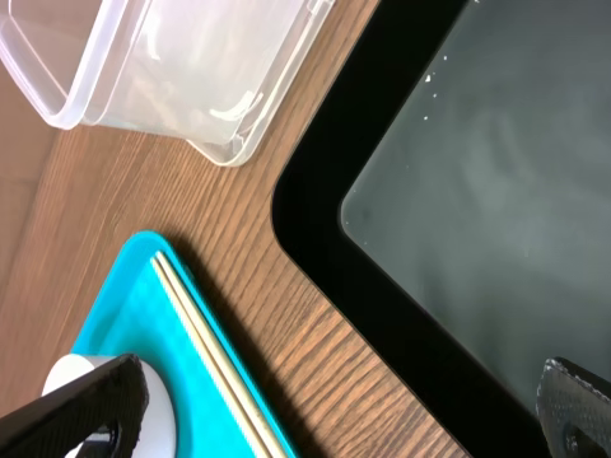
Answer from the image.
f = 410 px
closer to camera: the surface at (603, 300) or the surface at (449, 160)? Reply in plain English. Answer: Comparing the surface at (603, 300) and the surface at (449, 160), the smaller distance from the camera belongs to the surface at (603, 300).
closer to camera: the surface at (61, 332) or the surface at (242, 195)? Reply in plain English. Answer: Comparing the surface at (61, 332) and the surface at (242, 195), the smaller distance from the camera belongs to the surface at (242, 195).
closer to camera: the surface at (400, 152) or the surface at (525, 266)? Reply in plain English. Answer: Comparing the surface at (400, 152) and the surface at (525, 266), the smaller distance from the camera belongs to the surface at (525, 266).
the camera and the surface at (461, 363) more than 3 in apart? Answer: yes
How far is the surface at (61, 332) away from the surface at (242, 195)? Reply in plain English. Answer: From the surface at (61, 332) to the surface at (242, 195) it is 11.4 in.
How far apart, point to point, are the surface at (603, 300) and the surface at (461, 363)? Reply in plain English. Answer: The straight-line distance between the surface at (603, 300) and the surface at (461, 363) is 2.3 in.
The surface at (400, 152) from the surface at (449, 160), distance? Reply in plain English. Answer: The surface at (449, 160) lies at a distance from the surface at (400, 152) of about 1.0 in.
